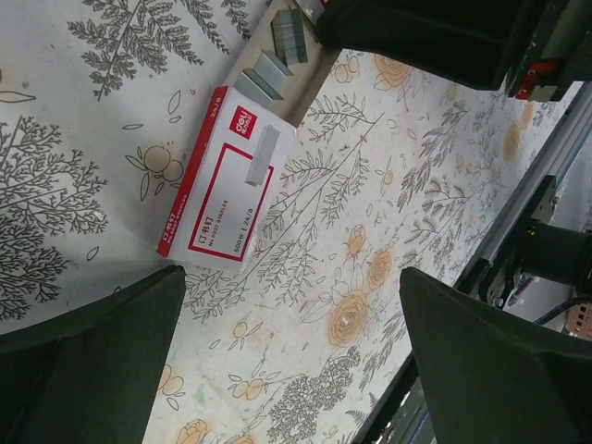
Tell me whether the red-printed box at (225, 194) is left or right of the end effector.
left
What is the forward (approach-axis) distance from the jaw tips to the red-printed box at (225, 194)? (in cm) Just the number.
2
